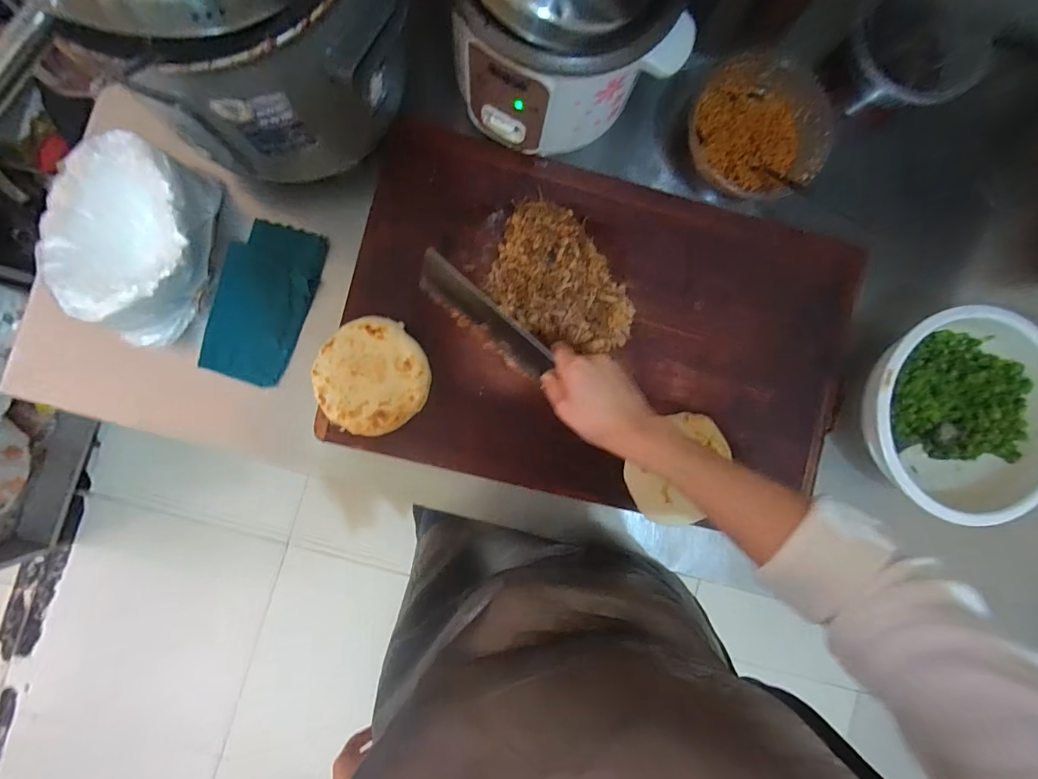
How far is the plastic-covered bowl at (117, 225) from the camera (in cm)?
47.0
